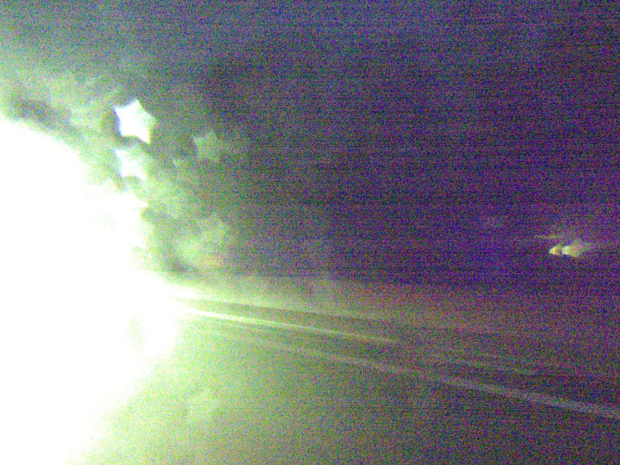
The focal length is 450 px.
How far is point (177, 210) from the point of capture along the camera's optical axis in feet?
13.0

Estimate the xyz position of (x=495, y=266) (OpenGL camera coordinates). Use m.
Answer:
(3.08, -0.56, -7.29)

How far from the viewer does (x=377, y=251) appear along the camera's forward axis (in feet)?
33.1

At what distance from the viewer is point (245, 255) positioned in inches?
493

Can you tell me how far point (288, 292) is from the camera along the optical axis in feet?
28.7

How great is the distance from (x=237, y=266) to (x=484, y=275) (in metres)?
7.15

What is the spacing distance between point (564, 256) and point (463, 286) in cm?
204

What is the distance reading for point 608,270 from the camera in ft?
19.3

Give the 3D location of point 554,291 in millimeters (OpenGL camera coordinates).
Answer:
(3009, -701, -5339)

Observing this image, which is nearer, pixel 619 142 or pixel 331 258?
pixel 331 258

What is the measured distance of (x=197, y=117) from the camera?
2.04 metres

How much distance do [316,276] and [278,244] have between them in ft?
10.4

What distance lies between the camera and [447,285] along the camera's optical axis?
636 cm

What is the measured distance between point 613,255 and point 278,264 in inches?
273

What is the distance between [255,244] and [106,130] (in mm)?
11045

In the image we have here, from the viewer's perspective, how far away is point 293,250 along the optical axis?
1167 cm

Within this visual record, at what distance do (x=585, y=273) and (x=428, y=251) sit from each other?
337cm

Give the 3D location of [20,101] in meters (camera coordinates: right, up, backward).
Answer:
(-0.80, 0.35, -1.32)

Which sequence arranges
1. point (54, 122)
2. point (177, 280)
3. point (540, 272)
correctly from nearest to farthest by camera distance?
point (54, 122) < point (540, 272) < point (177, 280)

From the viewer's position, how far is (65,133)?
1.64m

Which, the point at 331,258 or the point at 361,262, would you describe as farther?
the point at 331,258

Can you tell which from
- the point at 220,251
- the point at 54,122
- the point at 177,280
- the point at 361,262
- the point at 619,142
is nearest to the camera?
the point at 54,122

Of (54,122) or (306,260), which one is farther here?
(306,260)
